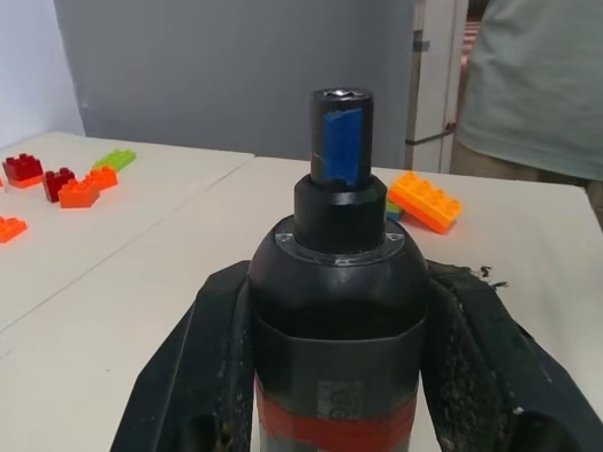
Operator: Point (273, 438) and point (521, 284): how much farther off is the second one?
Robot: 27.8 cm behind.
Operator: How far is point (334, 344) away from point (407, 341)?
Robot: Straight line: 1.3 cm.
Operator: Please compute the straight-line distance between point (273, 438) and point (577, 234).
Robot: Just about 44.5 cm.
